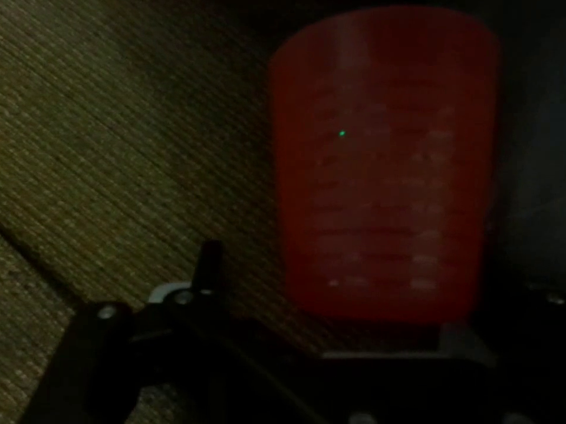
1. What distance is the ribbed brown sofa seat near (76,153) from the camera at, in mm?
Around 159 millimetres.
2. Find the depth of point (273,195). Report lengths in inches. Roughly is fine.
Around 7 inches.
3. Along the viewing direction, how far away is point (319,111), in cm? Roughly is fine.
Around 12 centimetres.
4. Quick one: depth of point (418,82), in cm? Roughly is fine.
Around 12 centimetres.
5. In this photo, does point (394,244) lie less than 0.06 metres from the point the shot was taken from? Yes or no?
No.
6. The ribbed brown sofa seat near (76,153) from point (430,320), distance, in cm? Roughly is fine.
Around 14 centimetres.
